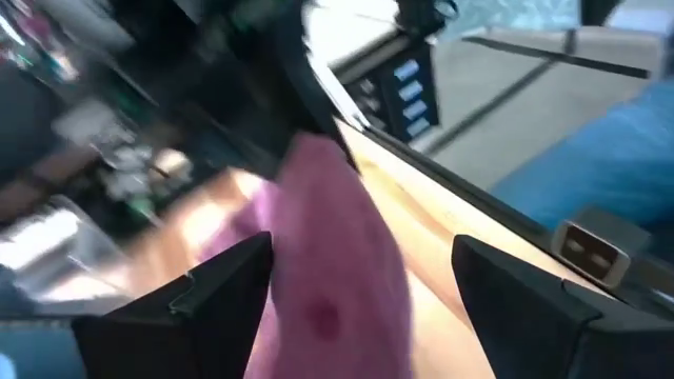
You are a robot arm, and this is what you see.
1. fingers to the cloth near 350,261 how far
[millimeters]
I estimate 8mm.
